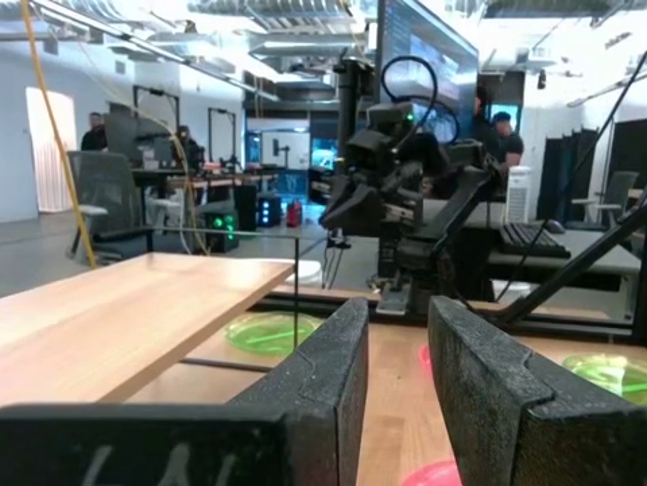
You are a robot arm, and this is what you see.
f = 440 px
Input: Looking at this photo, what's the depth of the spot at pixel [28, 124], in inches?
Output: About 219.0 inches.
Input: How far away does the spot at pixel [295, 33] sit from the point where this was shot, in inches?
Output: 191.7 inches.
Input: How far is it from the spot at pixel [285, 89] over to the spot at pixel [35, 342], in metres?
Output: Approximately 5.152 metres.
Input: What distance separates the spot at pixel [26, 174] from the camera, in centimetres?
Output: Looks like 559.1 centimetres.
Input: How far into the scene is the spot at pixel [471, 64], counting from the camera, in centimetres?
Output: Estimated at 141.1 centimetres.
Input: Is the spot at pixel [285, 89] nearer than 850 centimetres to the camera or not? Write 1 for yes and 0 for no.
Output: 1
